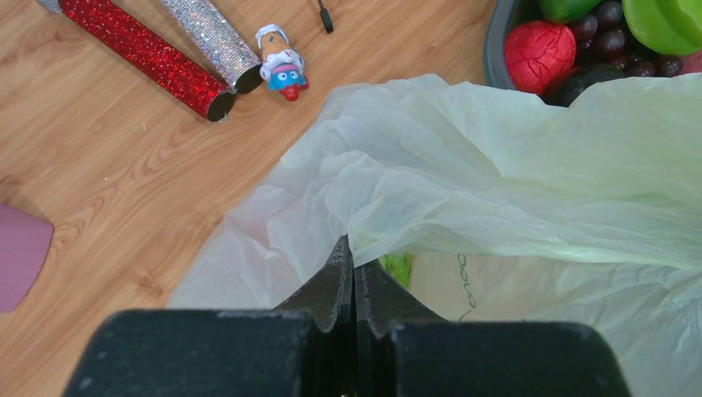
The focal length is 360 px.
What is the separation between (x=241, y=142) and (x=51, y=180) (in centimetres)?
19.8

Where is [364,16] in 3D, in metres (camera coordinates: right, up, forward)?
(0.007, 0.194, 0.371)

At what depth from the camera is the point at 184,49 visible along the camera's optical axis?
1.213 feet

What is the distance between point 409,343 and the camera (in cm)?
3.3

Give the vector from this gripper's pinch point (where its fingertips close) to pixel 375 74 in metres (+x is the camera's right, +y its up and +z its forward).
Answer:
(0.020, 0.147, 0.215)

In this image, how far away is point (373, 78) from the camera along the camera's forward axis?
1.193 ft

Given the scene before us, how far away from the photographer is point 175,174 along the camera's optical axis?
358 mm

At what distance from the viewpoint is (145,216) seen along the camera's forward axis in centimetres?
35.4

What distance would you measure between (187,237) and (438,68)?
303 mm

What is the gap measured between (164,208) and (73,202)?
0.311 ft

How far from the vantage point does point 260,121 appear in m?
0.362

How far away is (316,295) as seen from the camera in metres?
0.087

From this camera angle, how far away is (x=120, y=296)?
347 millimetres

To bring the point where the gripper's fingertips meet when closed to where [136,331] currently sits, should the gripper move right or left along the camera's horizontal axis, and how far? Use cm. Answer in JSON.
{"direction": "left", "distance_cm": 1.9}

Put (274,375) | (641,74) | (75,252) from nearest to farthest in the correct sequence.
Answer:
(274,375) < (641,74) < (75,252)

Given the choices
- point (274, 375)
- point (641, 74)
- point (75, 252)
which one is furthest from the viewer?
point (75, 252)

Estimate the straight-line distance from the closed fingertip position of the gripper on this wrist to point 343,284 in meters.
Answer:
0.056

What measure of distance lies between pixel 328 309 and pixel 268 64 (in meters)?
0.302

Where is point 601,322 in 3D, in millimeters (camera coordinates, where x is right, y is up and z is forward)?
(155, -77, 225)

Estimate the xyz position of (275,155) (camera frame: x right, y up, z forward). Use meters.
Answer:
(-0.082, 0.046, 0.358)

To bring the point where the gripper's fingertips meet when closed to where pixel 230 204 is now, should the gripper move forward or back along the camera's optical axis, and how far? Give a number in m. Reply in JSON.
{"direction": "forward", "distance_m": 0.204}

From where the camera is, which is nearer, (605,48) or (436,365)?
(436,365)

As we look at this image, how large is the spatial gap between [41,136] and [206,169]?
17.8cm

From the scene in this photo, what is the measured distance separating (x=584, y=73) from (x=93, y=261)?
18.75 inches

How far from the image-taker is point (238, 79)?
0.332 metres

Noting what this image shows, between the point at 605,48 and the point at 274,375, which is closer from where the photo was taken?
the point at 274,375

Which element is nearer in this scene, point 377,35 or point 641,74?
point 641,74
